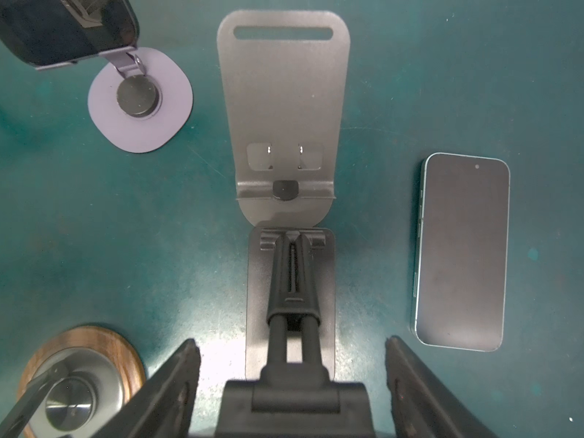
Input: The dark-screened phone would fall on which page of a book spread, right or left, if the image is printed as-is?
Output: right
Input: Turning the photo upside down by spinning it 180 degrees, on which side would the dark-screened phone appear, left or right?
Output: left
